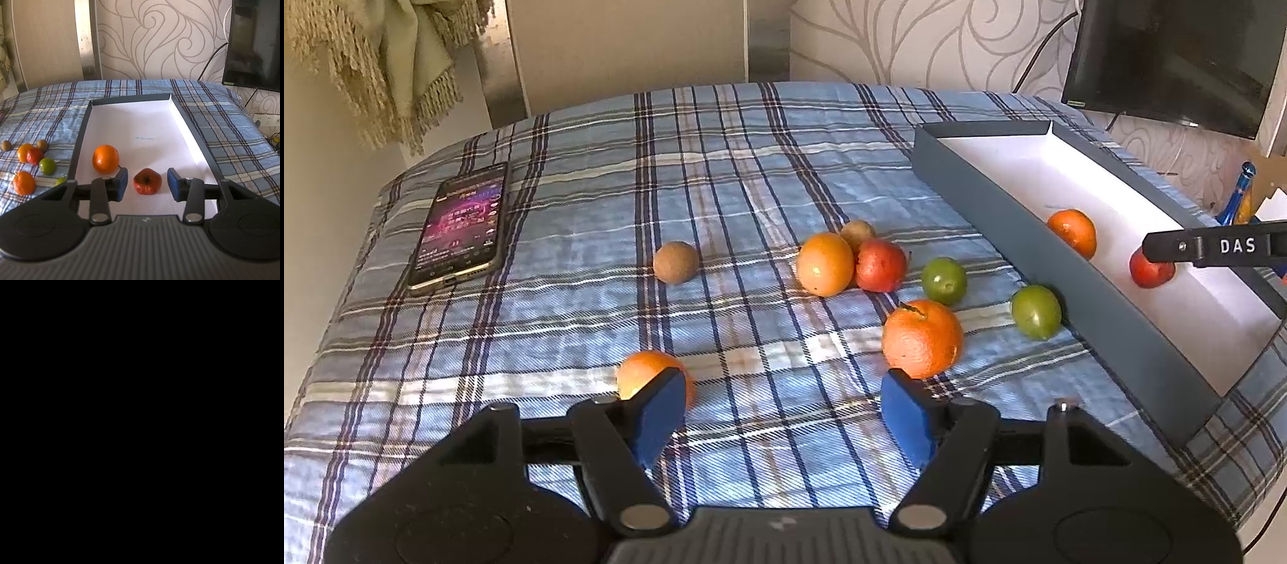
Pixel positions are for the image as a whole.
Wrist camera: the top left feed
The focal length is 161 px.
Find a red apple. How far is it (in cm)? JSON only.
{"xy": [147, 181], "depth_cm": 17.1}
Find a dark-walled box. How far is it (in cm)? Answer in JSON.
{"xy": [192, 138], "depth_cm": 24.2}
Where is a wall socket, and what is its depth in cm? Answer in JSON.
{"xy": [270, 119], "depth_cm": 72.3}
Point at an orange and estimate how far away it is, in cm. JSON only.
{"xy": [105, 159], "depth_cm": 19.7}
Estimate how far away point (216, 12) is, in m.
0.418
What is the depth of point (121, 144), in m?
0.265
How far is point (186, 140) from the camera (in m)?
0.267
